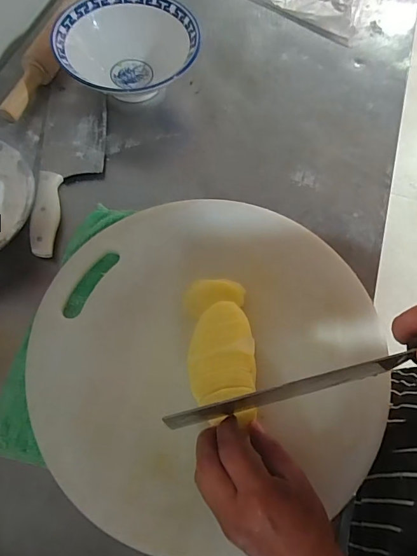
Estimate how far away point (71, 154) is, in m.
0.50
